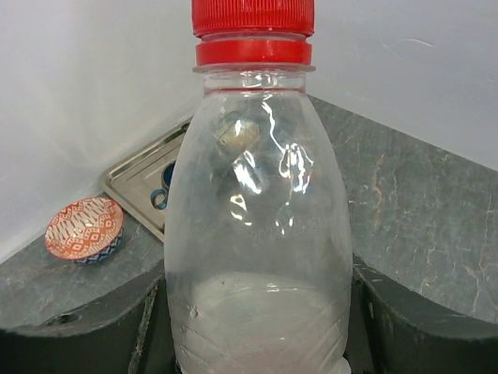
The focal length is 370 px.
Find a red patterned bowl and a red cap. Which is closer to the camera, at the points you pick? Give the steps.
Red patterned bowl: pixel (84, 234), depth ≈ 59.8 cm
Red cap: pixel (230, 5), depth ≈ 8.1 cm
Comparison: 8.1 < 59.8
Closer: red cap
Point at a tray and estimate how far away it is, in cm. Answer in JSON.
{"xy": [129, 182], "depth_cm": 69.1}
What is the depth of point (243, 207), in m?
0.089
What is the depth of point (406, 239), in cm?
59.2
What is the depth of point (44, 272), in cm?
57.0
